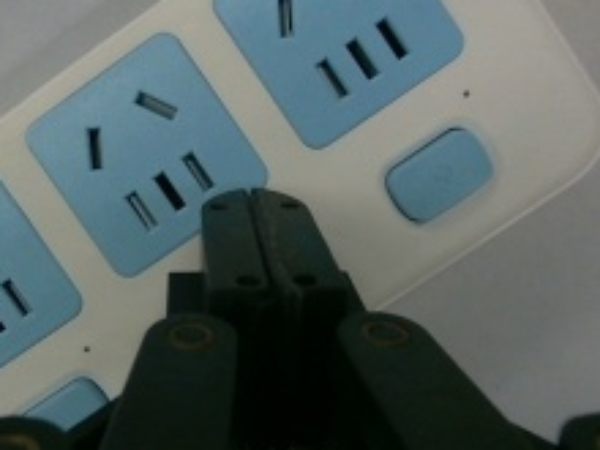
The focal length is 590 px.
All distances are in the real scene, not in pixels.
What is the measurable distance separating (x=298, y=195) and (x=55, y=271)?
0.156 ft

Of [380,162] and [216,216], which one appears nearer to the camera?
[216,216]

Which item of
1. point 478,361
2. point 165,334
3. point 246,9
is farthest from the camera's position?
point 478,361

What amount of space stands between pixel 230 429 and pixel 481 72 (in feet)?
0.266

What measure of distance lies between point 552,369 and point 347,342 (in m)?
0.098

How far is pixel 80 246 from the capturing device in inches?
4.17

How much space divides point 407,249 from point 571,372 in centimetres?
6.6

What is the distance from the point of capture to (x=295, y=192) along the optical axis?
0.110 metres

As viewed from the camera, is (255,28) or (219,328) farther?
(255,28)

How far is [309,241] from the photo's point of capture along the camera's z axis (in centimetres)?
8.4

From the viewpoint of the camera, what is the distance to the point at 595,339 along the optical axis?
15.3 centimetres

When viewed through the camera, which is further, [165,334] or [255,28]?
[255,28]

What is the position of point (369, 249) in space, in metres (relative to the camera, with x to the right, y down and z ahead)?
(0.012, 0.004, 0.113)

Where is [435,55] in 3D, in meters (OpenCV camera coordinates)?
(0.024, -0.030, 0.110)

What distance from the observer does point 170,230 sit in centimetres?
10.8

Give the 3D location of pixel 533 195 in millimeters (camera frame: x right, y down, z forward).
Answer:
(41, -6, 115)

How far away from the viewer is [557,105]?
11.4cm

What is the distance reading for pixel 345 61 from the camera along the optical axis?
0.355 feet

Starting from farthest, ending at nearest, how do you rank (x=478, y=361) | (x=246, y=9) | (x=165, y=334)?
1. (x=478, y=361)
2. (x=246, y=9)
3. (x=165, y=334)

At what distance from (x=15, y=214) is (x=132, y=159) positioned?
24 mm

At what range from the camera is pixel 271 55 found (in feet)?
0.350

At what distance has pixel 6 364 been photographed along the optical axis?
10.6 cm
